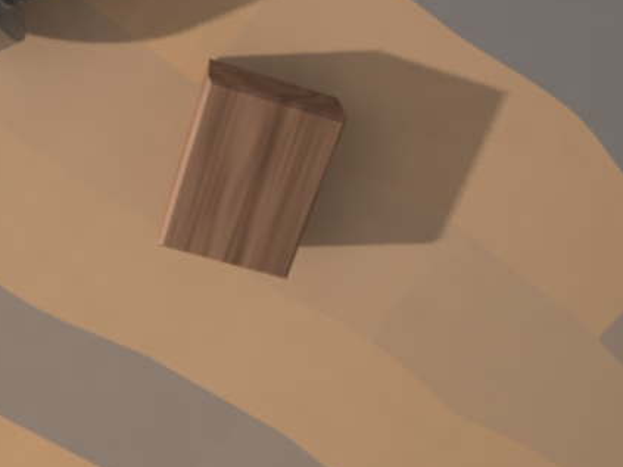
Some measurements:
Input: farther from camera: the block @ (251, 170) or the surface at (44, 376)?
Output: The surface at (44, 376)
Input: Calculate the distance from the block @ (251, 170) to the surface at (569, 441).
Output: 109 mm
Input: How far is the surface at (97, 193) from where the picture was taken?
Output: 168 mm
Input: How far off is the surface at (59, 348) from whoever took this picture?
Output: 183 mm
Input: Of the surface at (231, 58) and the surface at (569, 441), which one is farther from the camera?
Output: The surface at (569, 441)
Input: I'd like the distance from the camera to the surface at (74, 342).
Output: 182 mm
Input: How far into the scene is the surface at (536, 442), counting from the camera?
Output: 206 mm
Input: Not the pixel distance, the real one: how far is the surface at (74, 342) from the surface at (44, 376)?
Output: 11 mm
